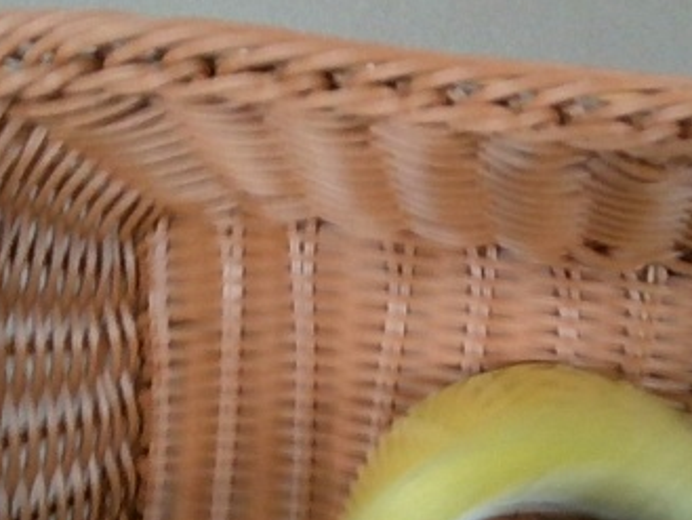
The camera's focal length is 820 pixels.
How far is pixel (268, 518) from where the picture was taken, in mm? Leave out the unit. 236
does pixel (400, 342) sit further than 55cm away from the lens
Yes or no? No.
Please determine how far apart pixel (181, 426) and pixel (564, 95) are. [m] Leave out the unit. 0.144
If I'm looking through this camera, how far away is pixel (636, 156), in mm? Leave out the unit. 167
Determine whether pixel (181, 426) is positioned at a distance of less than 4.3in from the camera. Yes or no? No.
